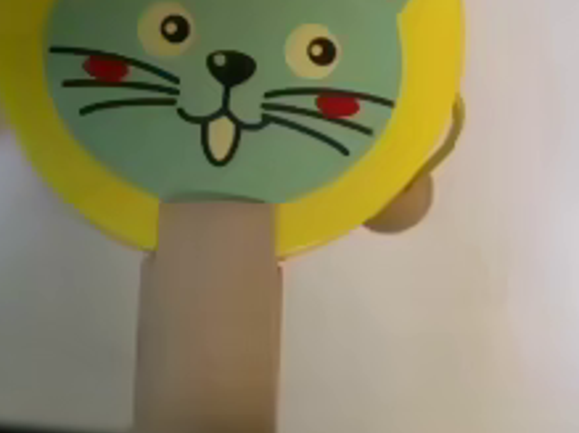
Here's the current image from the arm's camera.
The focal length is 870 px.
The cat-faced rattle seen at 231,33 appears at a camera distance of 3.6 inches.
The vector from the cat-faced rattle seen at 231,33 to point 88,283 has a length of 2.7 inches.
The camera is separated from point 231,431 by 3.5 inches.
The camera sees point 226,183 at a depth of 3.6 inches.
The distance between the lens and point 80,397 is 5.5 inches.
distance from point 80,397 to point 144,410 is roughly 2.2 inches
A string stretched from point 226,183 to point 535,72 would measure 4.6 inches.
